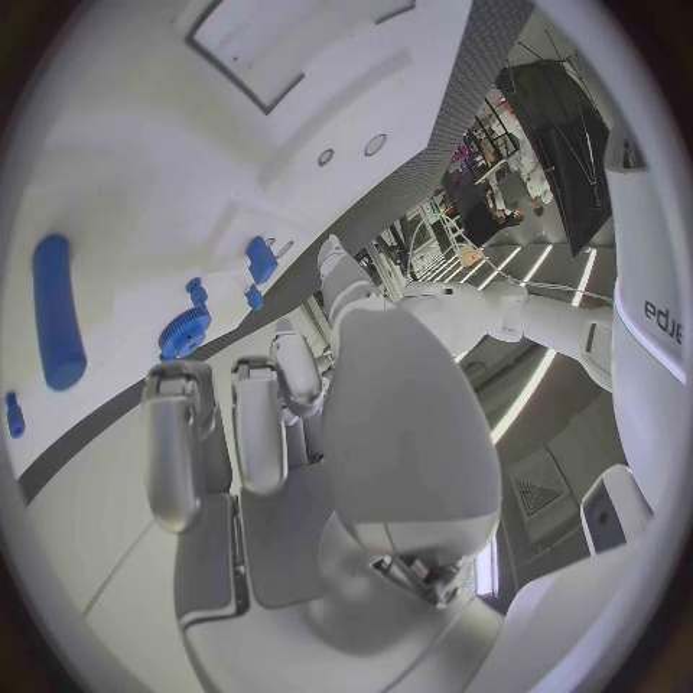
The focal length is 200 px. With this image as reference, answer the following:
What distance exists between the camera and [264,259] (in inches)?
5.69

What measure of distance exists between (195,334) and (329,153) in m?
0.185

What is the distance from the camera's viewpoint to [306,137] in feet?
0.292

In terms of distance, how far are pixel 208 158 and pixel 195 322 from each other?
0.487 feet

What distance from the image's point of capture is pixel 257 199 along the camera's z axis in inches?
4.43

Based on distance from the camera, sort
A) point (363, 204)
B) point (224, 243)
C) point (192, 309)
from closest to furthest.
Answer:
point (224, 243) → point (192, 309) → point (363, 204)

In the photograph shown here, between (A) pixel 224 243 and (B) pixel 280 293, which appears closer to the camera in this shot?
(A) pixel 224 243

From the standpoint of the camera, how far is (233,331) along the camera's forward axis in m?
0.382

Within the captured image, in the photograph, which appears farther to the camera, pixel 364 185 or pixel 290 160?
pixel 364 185

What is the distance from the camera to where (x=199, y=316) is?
6.73 inches

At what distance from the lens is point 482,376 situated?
3.187 metres

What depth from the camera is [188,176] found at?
6.1cm

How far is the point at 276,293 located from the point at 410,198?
0.372 meters

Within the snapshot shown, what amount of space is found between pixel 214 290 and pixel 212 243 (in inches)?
2.81

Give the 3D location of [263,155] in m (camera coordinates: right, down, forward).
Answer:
(-0.042, -0.084, 0.083)

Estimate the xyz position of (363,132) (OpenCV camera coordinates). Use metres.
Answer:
(0.017, -0.122, 0.106)

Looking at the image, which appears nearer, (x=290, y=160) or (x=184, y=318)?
(x=290, y=160)

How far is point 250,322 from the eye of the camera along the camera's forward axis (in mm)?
428

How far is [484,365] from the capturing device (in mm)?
3185

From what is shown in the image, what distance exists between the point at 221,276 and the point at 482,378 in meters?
4.209

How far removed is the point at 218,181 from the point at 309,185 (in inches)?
3.00

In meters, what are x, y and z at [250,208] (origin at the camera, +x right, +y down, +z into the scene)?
(-0.062, -0.076, 0.115)

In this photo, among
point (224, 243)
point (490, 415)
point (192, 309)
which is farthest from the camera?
point (490, 415)
